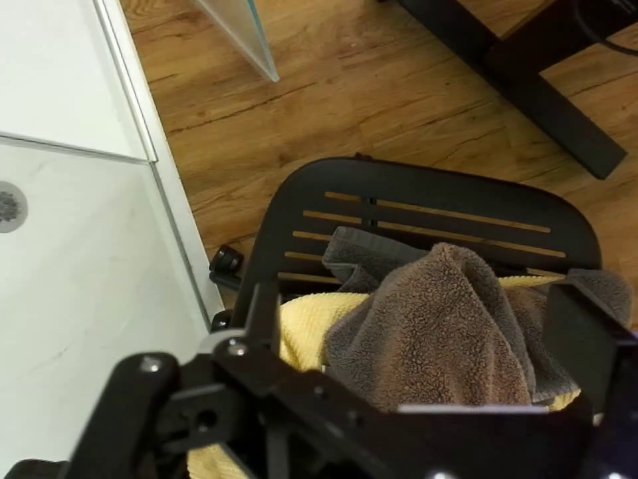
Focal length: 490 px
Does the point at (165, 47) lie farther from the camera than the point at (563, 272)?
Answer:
Yes
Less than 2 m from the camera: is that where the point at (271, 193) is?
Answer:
Yes
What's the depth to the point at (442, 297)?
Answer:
Around 0.438 m
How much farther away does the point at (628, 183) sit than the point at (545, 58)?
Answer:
Around 0.290 m
